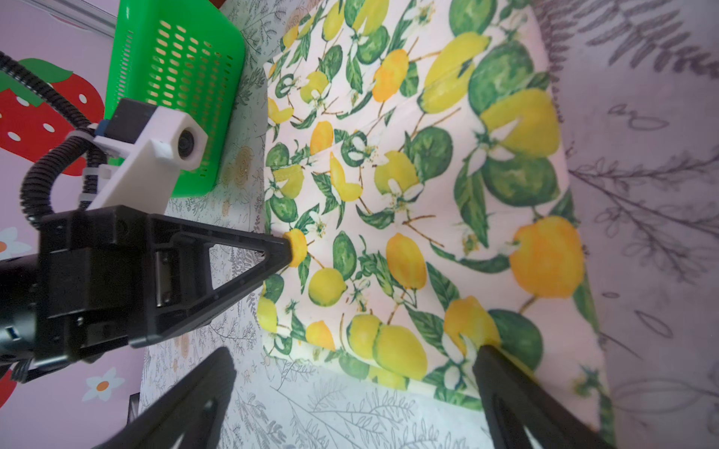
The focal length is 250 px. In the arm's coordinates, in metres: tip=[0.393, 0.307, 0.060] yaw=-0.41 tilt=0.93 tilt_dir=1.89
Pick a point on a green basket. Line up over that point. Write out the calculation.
Green basket: at (178, 45)
Going straight down, the gripper lands at: (409, 342)
Offset right in the image ~ -0.202 m
Offset up in the image ~ 0.228 m
Image right, in the arm's axes = (cos(yaw), sin(yaw)) = (cos(-0.41), sin(-0.41)) = (0.917, -0.399)
Image up, in the arm's axes = (-sin(yaw), cos(yaw)) = (0.399, 0.917)
Move = offset right * image right + offset up * image up = -0.202 * (0.917, -0.399) + 0.228 * (0.399, 0.917) = (-0.094, 0.290) m
Target = tip + move = (0.393, 0.307) + (-0.094, 0.290) = (0.299, 0.597) m
Length of the move = sqrt((-0.094)**2 + 0.290**2) = 0.305 m
Lined up already (within 0.02 m)? 0.305 >= 0.02, so no
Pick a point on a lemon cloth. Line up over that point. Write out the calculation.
Lemon cloth: at (418, 197)
Going straight down, the gripper lands at: (409, 342)
Offset right in the image ~ 0.008 m
Offset up in the image ~ 0.067 m
Image right, in the arm's axes = (cos(yaw), sin(yaw)) = (cos(-0.41), sin(-0.41)) = (0.917, -0.399)
Image up, in the arm's axes = (-sin(yaw), cos(yaw)) = (0.399, 0.917)
Move = offset right * image right + offset up * image up = 0.008 * (0.917, -0.399) + 0.067 * (0.399, 0.917) = (0.034, 0.058) m
Target = tip + move = (0.393, 0.307) + (0.034, 0.058) = (0.427, 0.365) m
Length of the move = sqrt(0.034**2 + 0.058**2) = 0.067 m
Lined up already (within 0.02 m)? 0.067 >= 0.02, so no
